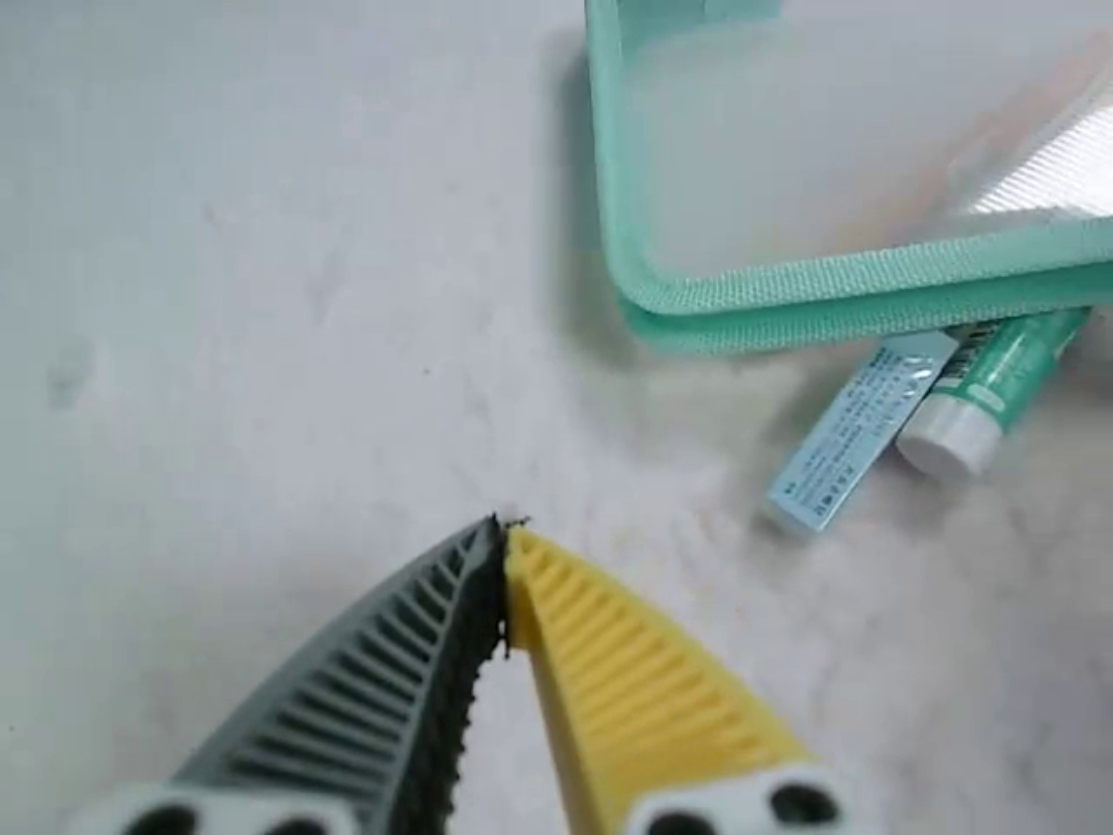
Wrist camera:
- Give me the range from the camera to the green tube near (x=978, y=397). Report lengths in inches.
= 6.9
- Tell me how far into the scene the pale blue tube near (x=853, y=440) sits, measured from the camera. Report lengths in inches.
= 7.1
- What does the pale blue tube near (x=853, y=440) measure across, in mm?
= 15
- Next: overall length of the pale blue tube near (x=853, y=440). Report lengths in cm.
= 5.8
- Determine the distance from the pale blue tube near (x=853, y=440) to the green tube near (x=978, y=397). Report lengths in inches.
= 1.1
